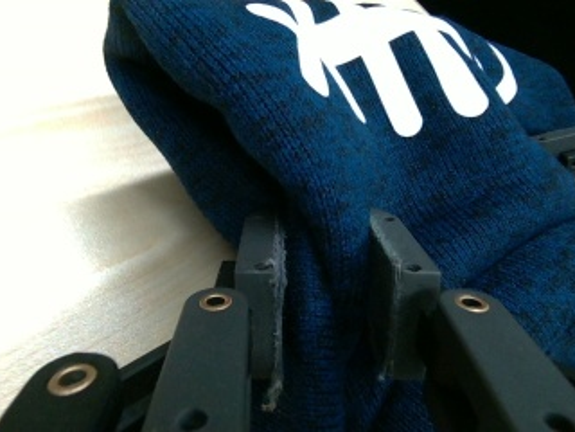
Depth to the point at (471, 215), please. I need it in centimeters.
11.8 cm
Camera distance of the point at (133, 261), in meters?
0.130 m
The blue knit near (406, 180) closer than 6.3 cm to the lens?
No
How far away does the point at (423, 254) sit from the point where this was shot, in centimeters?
7.9 cm
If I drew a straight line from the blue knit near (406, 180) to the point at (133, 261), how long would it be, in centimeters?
9.3 cm
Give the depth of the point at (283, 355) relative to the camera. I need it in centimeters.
8.9 cm
